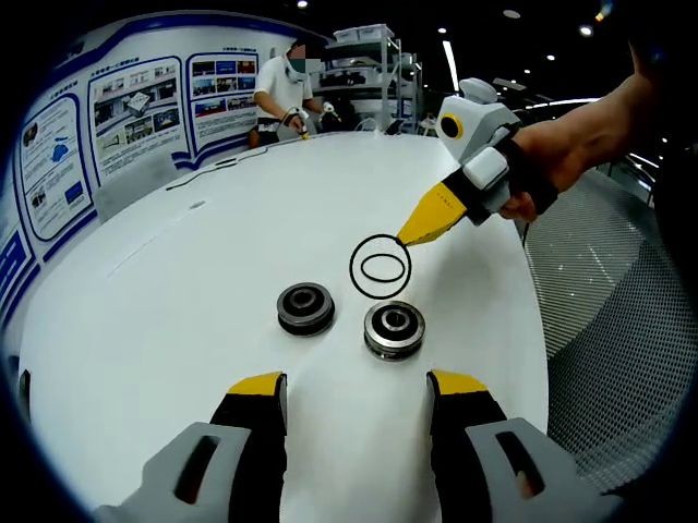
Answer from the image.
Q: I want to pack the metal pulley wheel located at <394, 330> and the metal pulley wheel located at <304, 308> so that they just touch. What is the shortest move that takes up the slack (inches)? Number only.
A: 1.0
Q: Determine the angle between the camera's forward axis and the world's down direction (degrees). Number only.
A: 53
